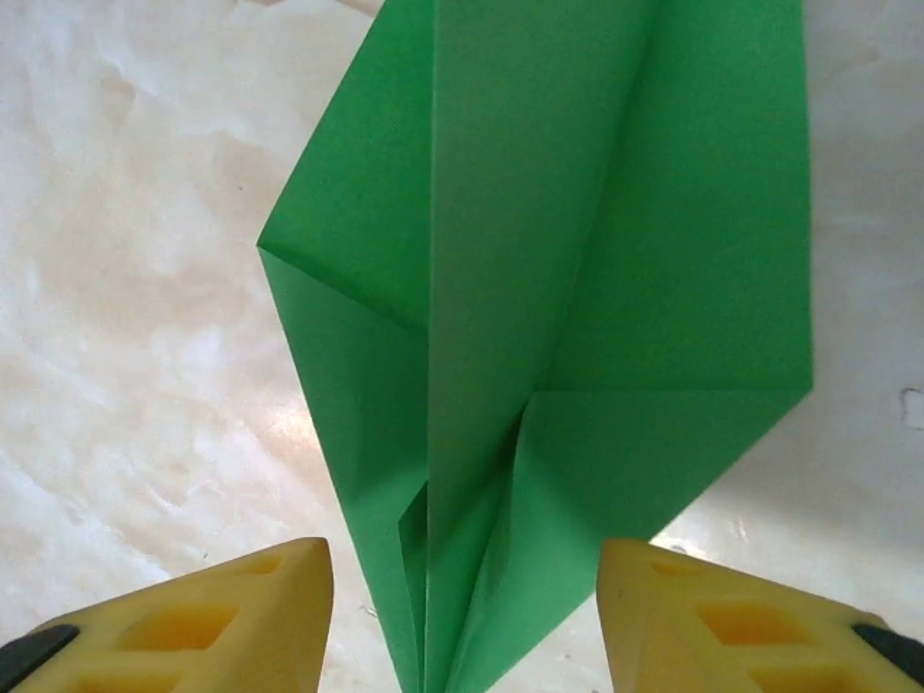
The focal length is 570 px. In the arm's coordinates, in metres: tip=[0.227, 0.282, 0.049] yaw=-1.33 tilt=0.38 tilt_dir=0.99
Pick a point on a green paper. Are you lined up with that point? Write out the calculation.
Green paper: at (534, 241)
Spot straight below the gripper: (494, 507)
Offset right in the picture: about 0.008 m
Offset up in the picture: about 0.053 m
Picture right, in the arm's axes = (cos(yaw), sin(yaw)) = (cos(-1.33), sin(-1.33)) = (0.238, -0.971)
Picture up, in the arm's axes = (-sin(yaw), cos(yaw)) = (0.971, 0.238)
Move = offset right * picture right + offset up * picture up = 0.008 * (0.238, -0.971) + 0.053 * (0.971, 0.238) = (0.053, 0.005) m
New position = tip + move = (0.227, 0.282) + (0.053, 0.005) = (0.280, 0.287) m
Length of the move = sqrt(0.053^2 + 0.005^2) = 0.053 m
Lined up (within 0.02 m)? 0.053 >= 0.02, so no
